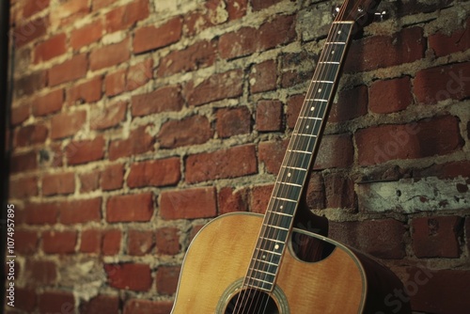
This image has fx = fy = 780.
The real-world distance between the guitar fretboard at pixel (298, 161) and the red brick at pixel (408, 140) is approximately 0.7 feet.
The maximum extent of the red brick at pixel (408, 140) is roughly 0.6 feet.
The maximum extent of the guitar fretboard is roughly 1.5 feet.
